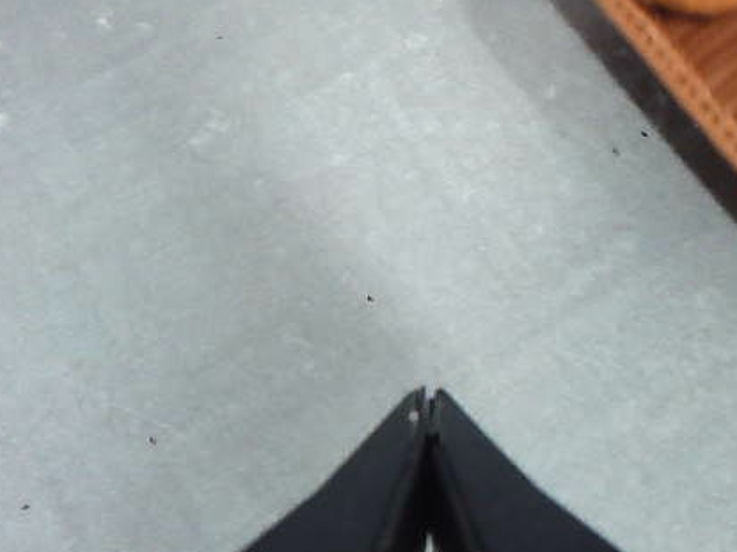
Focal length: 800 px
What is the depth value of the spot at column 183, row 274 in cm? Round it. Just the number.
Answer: 51
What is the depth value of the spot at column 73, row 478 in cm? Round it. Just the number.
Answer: 46
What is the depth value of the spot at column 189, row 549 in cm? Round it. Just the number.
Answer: 44
